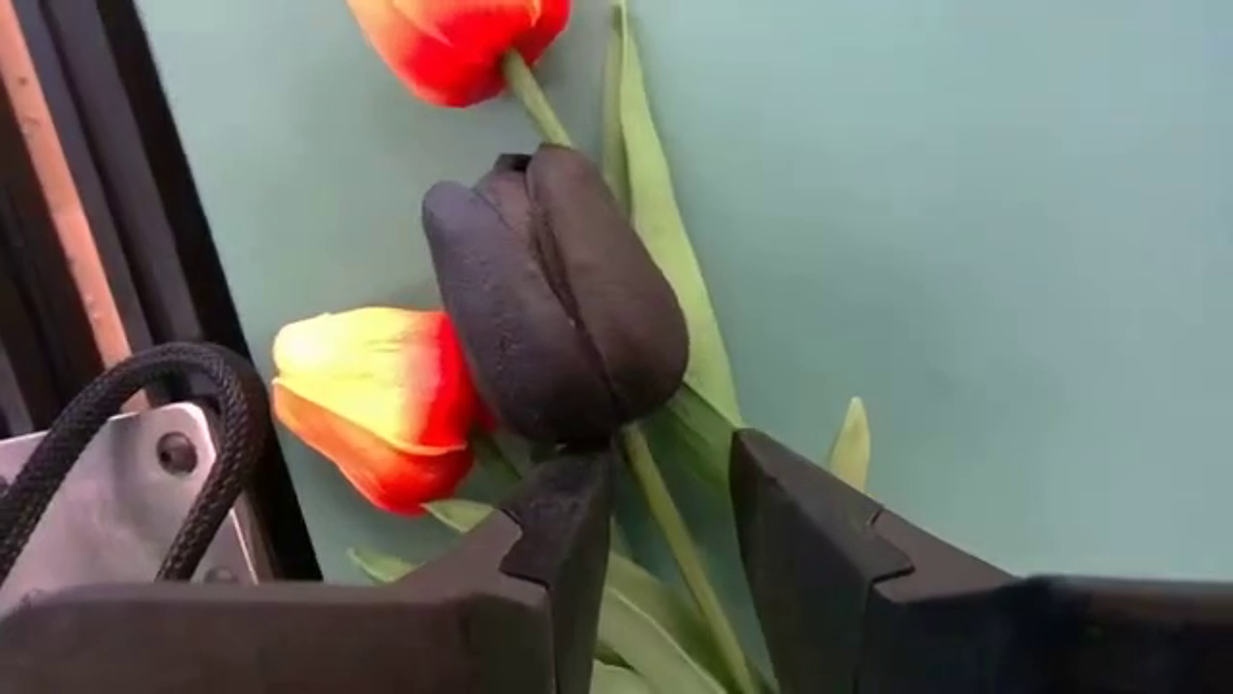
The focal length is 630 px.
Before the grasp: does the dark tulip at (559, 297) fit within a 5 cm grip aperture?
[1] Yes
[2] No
[1] Yes
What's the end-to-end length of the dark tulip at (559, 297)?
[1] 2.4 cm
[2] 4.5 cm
[2] 4.5 cm
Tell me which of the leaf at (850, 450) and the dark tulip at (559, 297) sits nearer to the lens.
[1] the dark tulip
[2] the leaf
[1] the dark tulip
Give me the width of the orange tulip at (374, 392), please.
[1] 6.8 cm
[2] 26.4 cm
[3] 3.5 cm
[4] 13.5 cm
[3] 3.5 cm
